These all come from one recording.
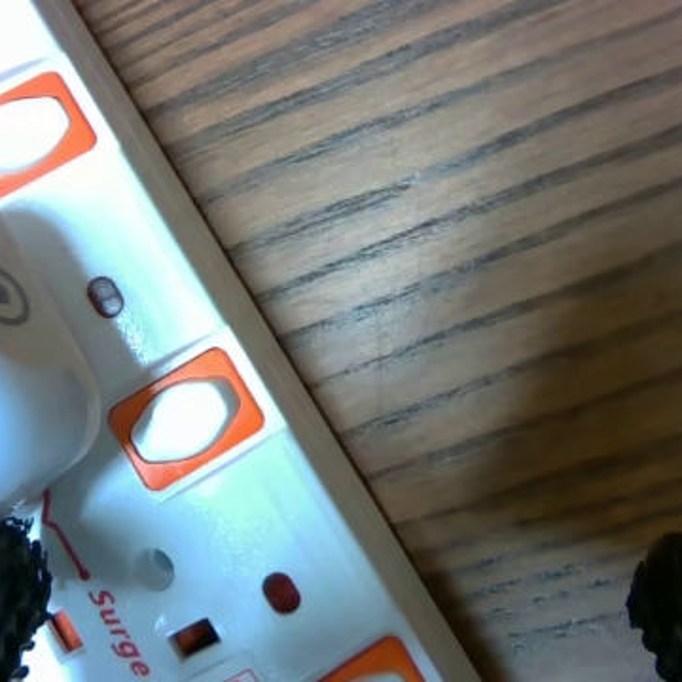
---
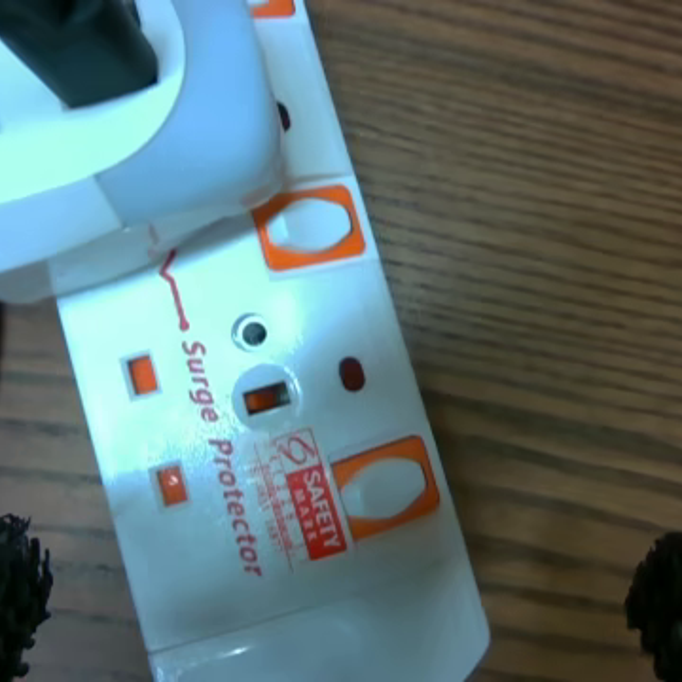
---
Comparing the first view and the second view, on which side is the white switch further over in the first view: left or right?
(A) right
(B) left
B
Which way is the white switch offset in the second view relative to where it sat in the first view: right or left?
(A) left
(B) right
B
